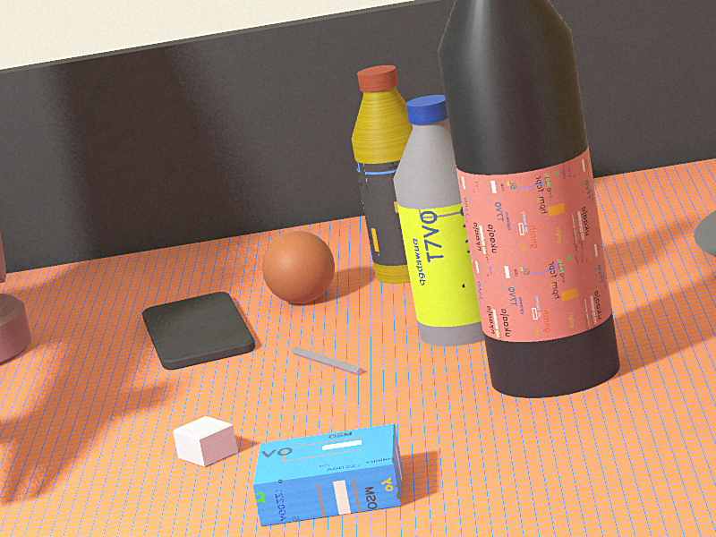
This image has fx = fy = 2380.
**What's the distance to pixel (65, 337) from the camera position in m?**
Around 1.88 m

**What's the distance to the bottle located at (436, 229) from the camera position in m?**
Around 1.68 m

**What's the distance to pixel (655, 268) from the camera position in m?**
Around 1.79 m

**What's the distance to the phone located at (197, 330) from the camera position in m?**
Around 1.81 m

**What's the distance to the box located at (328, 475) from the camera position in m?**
Around 1.43 m

